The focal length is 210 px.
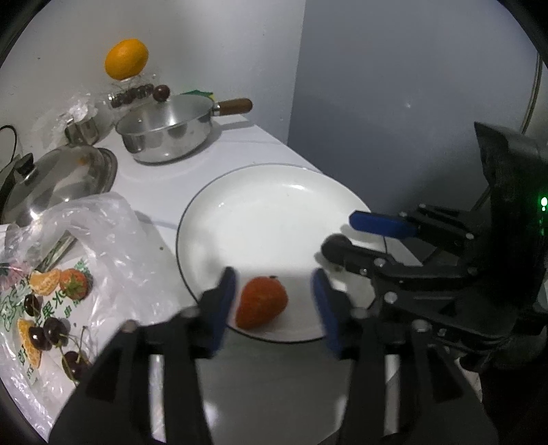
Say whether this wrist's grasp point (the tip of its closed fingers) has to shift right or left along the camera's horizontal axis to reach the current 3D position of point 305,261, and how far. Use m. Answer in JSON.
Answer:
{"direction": "right", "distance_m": 0.030}

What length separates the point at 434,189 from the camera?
0.951ft

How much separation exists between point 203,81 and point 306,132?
0.339 metres

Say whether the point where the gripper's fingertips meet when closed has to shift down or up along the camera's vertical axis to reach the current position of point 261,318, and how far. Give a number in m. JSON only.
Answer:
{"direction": "down", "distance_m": 0.028}

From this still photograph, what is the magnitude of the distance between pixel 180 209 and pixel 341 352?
219mm

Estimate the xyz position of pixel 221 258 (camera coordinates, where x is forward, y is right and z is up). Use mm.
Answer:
(181, -46, -33)

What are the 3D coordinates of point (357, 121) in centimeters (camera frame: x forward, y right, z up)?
(36.5, 17.0, 20.1)

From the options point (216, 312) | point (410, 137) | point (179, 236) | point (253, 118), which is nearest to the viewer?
point (216, 312)

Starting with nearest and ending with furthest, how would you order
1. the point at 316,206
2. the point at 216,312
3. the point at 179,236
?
the point at 216,312, the point at 179,236, the point at 316,206

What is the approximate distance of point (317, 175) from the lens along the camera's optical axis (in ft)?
0.761

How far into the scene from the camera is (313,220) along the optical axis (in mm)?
220

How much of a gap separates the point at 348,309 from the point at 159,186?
26.4 centimetres

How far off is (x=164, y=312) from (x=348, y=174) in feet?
1.463

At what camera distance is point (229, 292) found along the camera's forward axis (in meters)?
0.099

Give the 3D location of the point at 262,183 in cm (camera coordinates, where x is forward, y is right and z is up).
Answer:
(23.6, -1.2, 4.3)

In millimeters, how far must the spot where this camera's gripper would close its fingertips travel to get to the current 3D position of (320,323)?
59

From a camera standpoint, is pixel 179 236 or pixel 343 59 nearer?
pixel 179 236

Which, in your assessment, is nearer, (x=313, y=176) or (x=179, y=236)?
(x=179, y=236)

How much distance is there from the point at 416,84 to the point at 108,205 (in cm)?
44.5

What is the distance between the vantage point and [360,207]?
20.8 centimetres

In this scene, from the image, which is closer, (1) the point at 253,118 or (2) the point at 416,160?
(2) the point at 416,160

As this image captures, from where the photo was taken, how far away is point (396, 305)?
8.2 cm

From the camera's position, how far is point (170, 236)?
0.200 metres

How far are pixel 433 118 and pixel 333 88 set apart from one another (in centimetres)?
21.9

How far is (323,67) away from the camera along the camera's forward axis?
35.3 centimetres

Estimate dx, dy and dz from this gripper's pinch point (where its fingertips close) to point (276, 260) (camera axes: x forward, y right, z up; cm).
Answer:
(5.7, 0.4, 0.0)

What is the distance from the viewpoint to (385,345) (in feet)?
0.193
